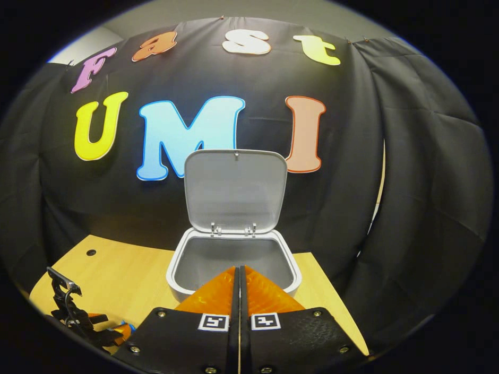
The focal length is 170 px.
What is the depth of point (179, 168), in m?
0.487
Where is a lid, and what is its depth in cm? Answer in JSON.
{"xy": [234, 178], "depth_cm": 31.6}
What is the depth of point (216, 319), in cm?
6.0
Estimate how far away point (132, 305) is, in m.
0.317
